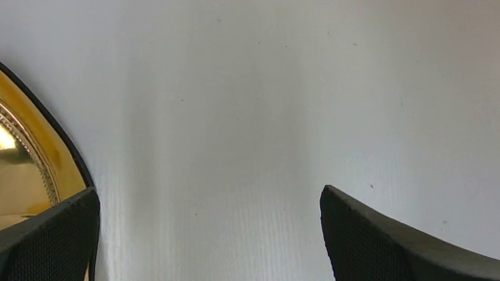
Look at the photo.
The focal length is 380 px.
The shiny gold pointed loafer: nearer than 70 mm to the end effector's fingertips?
Options: Yes | No
No
